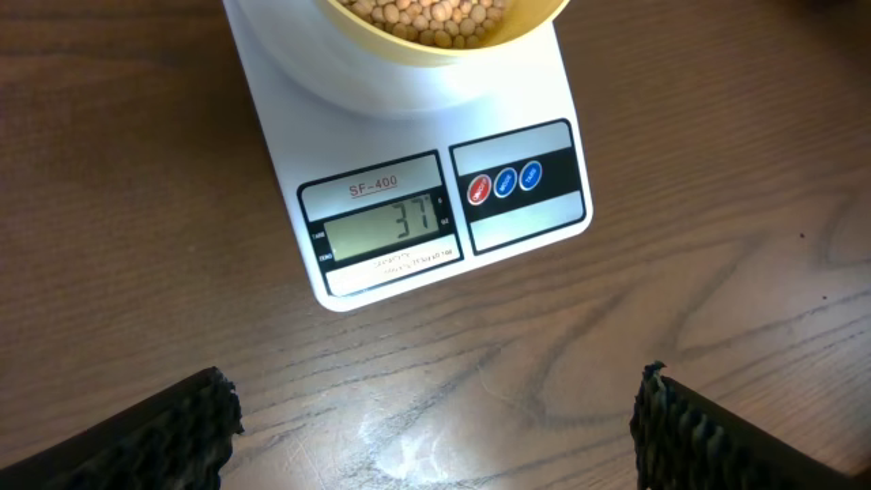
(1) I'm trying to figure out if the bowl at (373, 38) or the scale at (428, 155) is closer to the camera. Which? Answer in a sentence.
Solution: That would be the bowl.
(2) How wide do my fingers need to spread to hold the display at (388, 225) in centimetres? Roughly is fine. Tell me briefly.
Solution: roughly 2 centimetres
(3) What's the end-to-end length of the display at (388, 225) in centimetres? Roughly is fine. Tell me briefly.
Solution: Best guess, 5 centimetres.
